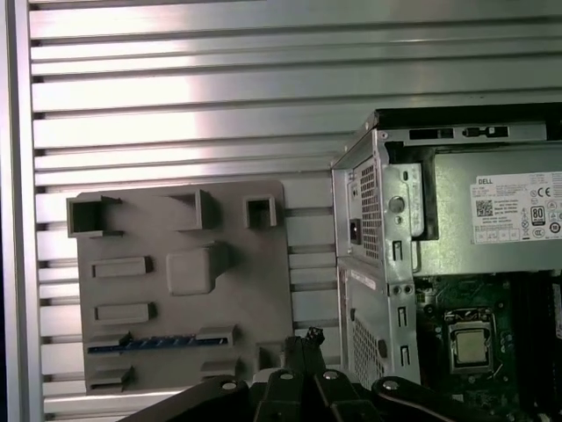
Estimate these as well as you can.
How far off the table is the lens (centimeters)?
37.1 cm

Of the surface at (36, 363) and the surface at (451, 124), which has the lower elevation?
the surface at (36, 363)

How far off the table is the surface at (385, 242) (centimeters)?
17.1 cm

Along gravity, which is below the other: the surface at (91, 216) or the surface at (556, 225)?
the surface at (91, 216)

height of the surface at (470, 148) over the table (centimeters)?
16.1 cm

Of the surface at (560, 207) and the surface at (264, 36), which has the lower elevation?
the surface at (264, 36)

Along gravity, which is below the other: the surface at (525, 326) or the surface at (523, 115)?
the surface at (525, 326)

